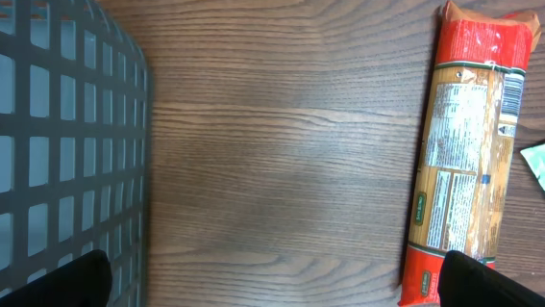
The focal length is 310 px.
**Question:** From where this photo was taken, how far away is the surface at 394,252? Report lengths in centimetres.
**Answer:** 34.0 cm

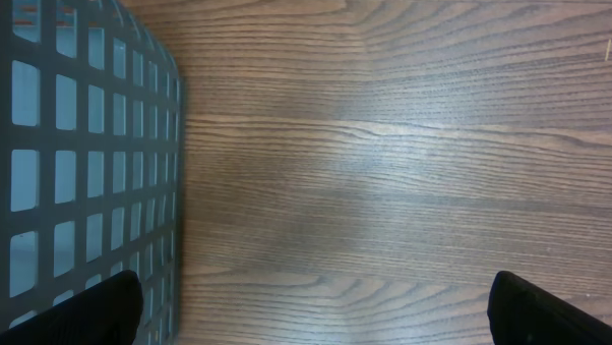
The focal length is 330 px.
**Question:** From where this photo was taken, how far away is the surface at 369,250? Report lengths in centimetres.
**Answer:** 34.5 cm

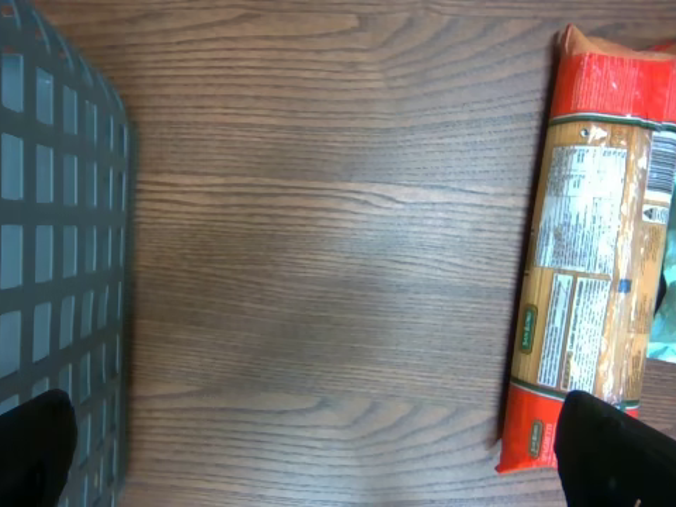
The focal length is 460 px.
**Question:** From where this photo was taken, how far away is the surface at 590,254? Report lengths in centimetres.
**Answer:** 30.4 cm

